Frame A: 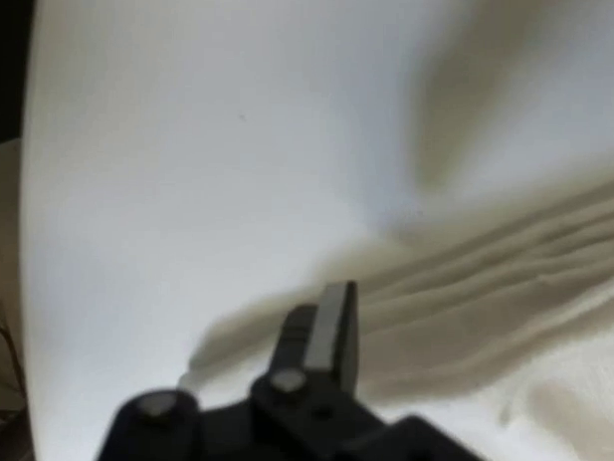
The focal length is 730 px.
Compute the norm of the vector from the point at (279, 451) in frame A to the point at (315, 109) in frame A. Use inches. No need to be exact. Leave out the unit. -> 3
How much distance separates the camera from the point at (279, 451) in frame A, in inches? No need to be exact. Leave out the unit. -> 5
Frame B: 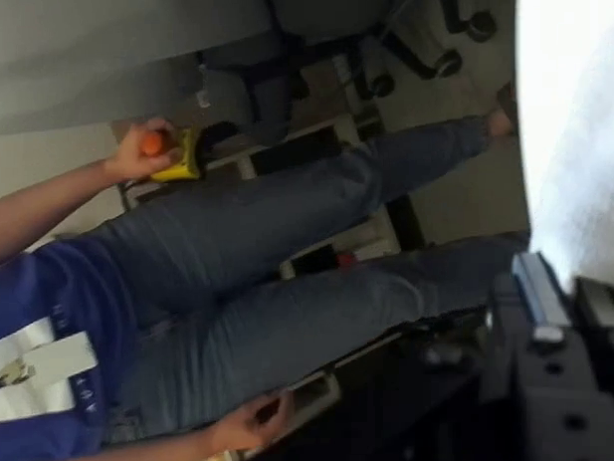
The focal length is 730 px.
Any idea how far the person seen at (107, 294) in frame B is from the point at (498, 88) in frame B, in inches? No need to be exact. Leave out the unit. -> 42
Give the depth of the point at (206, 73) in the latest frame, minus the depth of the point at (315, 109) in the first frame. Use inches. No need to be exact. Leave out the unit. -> 49
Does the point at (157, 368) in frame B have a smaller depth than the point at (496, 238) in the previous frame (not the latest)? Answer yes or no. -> no
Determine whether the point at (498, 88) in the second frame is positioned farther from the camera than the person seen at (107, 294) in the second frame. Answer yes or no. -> yes
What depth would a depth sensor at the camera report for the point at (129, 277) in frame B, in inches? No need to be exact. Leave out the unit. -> 49
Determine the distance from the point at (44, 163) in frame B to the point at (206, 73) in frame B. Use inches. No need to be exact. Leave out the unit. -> 38
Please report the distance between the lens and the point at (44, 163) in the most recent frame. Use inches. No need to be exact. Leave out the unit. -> 87
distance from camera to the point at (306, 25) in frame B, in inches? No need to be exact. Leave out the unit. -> 57
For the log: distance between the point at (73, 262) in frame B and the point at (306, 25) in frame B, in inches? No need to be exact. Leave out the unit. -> 25
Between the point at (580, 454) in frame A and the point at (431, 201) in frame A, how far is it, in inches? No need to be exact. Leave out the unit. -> 3
